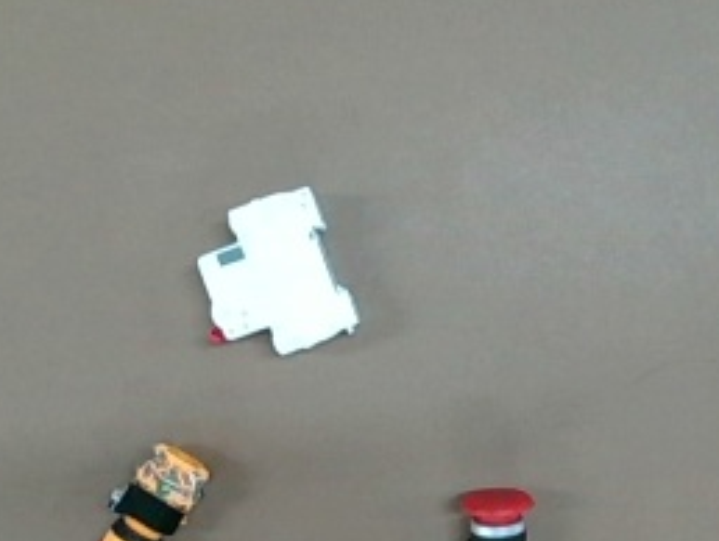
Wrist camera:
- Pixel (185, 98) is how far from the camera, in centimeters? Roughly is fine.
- The estimated depth of pixel (185, 98) from the camera is 59 centimeters.
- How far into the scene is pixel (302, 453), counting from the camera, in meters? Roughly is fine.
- The camera sees pixel (302, 453) at a depth of 0.58 meters.
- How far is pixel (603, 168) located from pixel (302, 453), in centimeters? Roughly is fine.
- Measured point to point, pixel (603, 168) and pixel (302, 453) are 22 centimeters apart.
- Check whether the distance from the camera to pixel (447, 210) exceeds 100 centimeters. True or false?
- False.
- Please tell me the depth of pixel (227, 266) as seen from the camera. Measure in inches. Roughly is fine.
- Measured from the camera, pixel (227, 266) is 22 inches away.
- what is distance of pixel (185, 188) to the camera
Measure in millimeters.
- In this image, the depth of pixel (185, 188) is roughly 586 millimeters.
